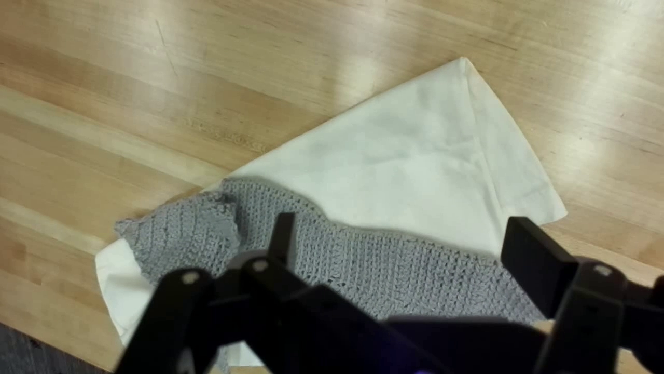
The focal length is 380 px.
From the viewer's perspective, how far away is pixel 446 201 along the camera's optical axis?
307 millimetres

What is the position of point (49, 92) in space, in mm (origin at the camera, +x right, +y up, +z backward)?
(-272, 90, -362)

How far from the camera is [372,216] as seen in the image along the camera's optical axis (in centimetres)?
32.7

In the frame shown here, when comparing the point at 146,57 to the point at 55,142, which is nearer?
the point at 146,57

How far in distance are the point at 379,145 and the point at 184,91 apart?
0.18 metres

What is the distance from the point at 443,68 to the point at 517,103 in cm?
6.1

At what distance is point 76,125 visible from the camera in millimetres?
368

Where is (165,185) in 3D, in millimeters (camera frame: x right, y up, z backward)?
(-164, 1, -368)

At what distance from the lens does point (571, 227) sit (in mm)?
299

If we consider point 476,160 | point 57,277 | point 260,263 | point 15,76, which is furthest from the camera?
point 57,277

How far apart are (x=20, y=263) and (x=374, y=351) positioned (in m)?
0.55

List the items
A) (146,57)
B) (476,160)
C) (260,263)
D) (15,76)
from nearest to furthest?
1. (260,263)
2. (476,160)
3. (146,57)
4. (15,76)

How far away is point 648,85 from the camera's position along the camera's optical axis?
0.26 metres

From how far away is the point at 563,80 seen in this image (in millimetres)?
266

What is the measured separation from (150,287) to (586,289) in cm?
36.7

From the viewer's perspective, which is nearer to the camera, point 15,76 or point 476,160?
point 476,160

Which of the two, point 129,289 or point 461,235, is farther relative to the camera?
point 129,289

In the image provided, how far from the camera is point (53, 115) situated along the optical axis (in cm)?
37.0

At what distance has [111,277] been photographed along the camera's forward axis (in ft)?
1.29

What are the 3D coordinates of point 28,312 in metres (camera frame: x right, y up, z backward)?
(-0.391, -0.160, -0.486)

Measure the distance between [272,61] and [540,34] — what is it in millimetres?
196

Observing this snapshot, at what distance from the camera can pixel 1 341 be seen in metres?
2.20

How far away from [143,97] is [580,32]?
0.35 metres
